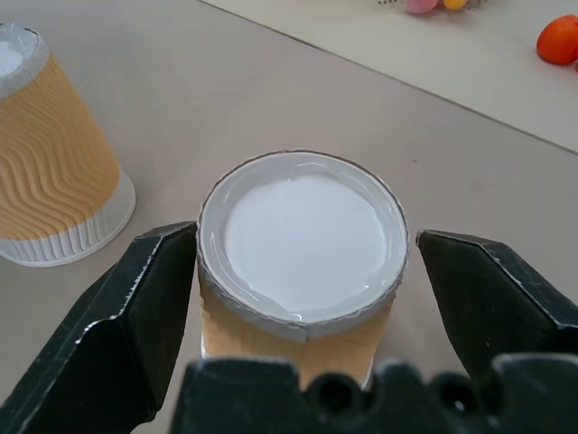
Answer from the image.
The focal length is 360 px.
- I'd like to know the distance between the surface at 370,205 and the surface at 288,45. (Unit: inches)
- 10.8 in.
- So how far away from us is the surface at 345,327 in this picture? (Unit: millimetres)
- 76 mm.
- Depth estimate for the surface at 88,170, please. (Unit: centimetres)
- 16.5 cm.
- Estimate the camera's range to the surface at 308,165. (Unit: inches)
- 3.9 in.
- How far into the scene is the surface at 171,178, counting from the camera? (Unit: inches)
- 8.4 in.
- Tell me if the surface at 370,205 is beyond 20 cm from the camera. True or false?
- False.
